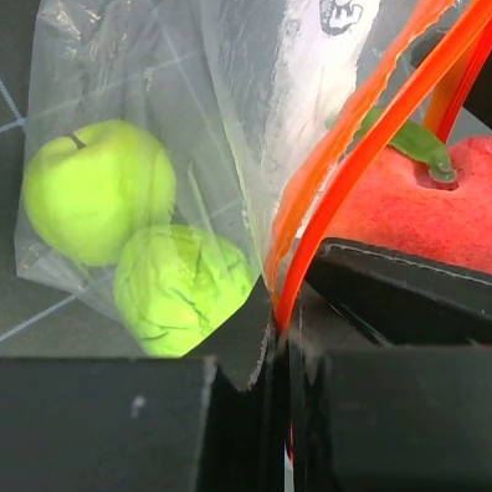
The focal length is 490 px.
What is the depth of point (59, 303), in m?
0.30
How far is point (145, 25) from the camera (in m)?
0.32
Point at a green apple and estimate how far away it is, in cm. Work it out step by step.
Location: (98, 188)
Edges: (40, 235), (160, 143)
Size in pixels = √((160 - 40)² + (235 - 143)²) = 151 px
Physical size ≈ 9.1 cm
Distance from the camera = focal length · physical size / size in pixels = 490 · 9.1 / 151 = 29.5 cm
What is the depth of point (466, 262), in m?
0.12
